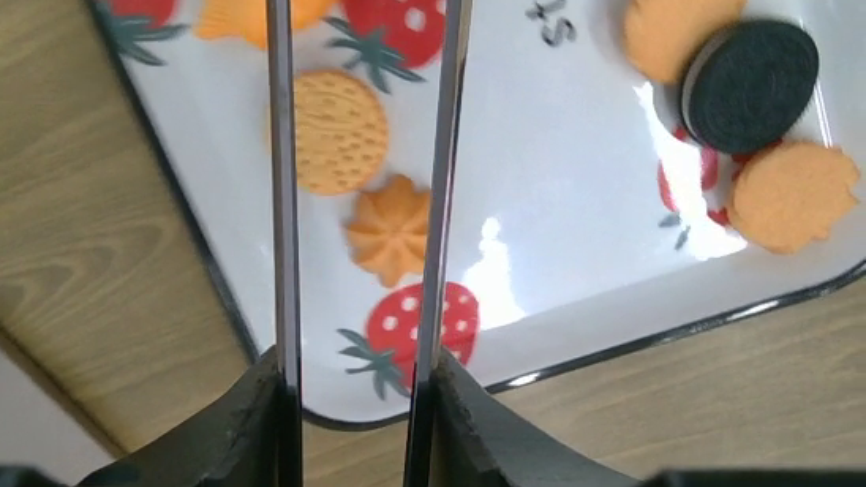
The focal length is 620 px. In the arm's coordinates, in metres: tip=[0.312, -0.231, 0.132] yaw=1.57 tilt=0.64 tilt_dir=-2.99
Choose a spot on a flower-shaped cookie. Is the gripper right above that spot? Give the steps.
Flower-shaped cookie: pixel (386, 233)
Going straight down, the gripper lands at: (390, 264)
Gap right in the picture ≈ -0.002 m
Gap up in the picture ≈ 0.013 m
Picture right, in the arm's axes = (cos(yaw), sin(yaw)) = (cos(1.57), sin(1.57)) = (0.001, 1.000)
Picture up, in the arm's axes = (-sin(yaw), cos(yaw)) = (-1.000, 0.001)
Move = gap right * picture right + gap up * picture up = -0.002 * (0.001, 1.000) + 0.013 * (-1.000, 0.001) = (-0.013, -0.002) m
New position = tip + move = (0.312, -0.231) + (-0.013, -0.002) = (0.299, -0.233) m
Length of the move = sqrt((-0.013)^2 + (-0.002)^2) = 0.013 m
Lined up (within 0.02 m)? 0.013 < 0.02, so yes
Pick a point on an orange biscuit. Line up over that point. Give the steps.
Orange biscuit: pixel (688, 0)
Going straight down, the gripper lands at: (390, 264)
Gap right in the picture ≈ 0.101 m
Gap up in the picture ≈ 0.095 m
Picture right, in the arm's axes = (cos(yaw), sin(yaw)) = (cos(1.57), sin(1.57)) = (0.001, 1.000)
Picture up, in the arm's axes = (-sin(yaw), cos(yaw)) = (-1.000, 0.001)
Move = gap right * picture right + gap up * picture up = 0.101 * (0.001, 1.000) + 0.095 * (-1.000, 0.001) = (-0.095, 0.101) m
New position = tip + move = (0.312, -0.231) + (-0.095, 0.101) = (0.217, -0.130) m
Length of the move = sqrt((-0.095)^2 + 0.101^2) = 0.139 m
Lined up already (within 0.02 m)? 0.139 >= 0.02, so no
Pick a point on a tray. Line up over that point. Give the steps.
Tray: pixel (598, 250)
Going straight down, the gripper lands at: (390, 264)
Gap right in the picture ≈ 0.084 m
Gap up in the picture ≈ 0.005 m
Picture right, in the arm's axes = (cos(yaw), sin(yaw)) = (cos(1.57), sin(1.57)) = (0.001, 1.000)
Picture up, in the arm's axes = (-sin(yaw), cos(yaw)) = (-1.000, 0.001)
Move = gap right * picture right + gap up * picture up = 0.084 * (0.001, 1.000) + 0.005 * (-1.000, 0.001) = (-0.005, 0.084) m
New position = tip + move = (0.312, -0.231) + (-0.005, 0.084) = (0.307, -0.147) m
Length of the move = sqrt((-0.005)^2 + 0.084^2) = 0.084 m
Lined up already (within 0.02 m)? 0.084 >= 0.02, so no
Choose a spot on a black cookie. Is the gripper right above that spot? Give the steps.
Black cookie: pixel (748, 84)
Going straight down, the gripper lands at: (390, 264)
Gap right in the picture ≈ 0.124 m
Gap up in the picture ≈ 0.067 m
Picture right, in the arm's axes = (cos(yaw), sin(yaw)) = (cos(1.57), sin(1.57)) = (0.001, 1.000)
Picture up, in the arm's axes = (-sin(yaw), cos(yaw)) = (-1.000, 0.001)
Move = gap right * picture right + gap up * picture up = 0.124 * (0.001, 1.000) + 0.067 * (-1.000, 0.001) = (-0.067, 0.124) m
New position = tip + move = (0.312, -0.231) + (-0.067, 0.124) = (0.245, -0.107) m
Length of the move = sqrt((-0.067)^2 + 0.124^2) = 0.141 m
Lined up (within 0.02 m)? 0.141 >= 0.02, so no
